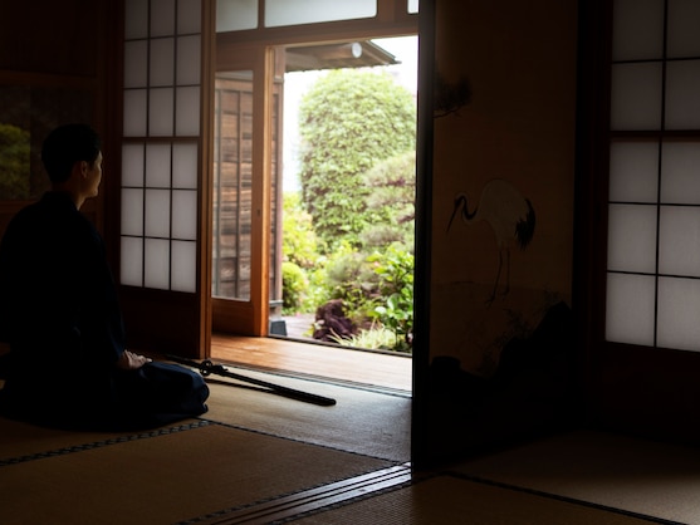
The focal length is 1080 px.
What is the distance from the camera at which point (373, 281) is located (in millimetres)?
10525

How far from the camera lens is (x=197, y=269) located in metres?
6.02

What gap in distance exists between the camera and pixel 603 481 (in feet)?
12.0

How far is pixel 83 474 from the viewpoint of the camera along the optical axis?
11.5 feet

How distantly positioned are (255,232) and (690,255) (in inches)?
131

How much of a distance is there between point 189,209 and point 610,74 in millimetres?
2684

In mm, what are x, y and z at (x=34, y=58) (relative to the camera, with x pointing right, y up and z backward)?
(-1761, 1140, -6012)

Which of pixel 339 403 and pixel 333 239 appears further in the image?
pixel 333 239

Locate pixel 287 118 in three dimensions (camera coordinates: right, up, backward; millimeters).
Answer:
(-712, 1630, -12222)

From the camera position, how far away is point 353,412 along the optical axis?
181 inches

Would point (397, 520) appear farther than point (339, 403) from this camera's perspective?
No

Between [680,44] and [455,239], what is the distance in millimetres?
1325

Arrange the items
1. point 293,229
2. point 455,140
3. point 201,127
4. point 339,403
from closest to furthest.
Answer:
1. point 455,140
2. point 339,403
3. point 201,127
4. point 293,229

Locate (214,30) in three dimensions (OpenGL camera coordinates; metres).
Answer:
(-0.75, 1.29, -5.98)

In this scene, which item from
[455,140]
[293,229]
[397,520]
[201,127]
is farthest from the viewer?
[293,229]

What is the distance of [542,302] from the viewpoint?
432cm

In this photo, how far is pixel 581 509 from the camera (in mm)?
3298

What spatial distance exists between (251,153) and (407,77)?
16.9 ft

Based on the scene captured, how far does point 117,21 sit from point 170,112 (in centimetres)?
67

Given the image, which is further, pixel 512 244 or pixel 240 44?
pixel 240 44

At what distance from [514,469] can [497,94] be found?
1364mm

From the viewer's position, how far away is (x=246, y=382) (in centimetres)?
518

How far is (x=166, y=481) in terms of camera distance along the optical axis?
11.3ft
